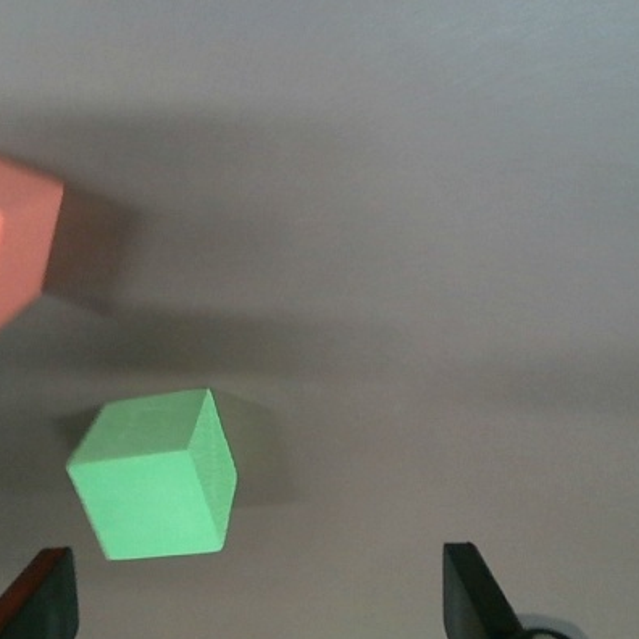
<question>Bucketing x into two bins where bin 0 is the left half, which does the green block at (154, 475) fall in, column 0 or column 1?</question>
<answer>column 0</answer>
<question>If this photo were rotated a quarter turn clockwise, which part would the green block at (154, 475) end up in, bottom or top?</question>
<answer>top</answer>
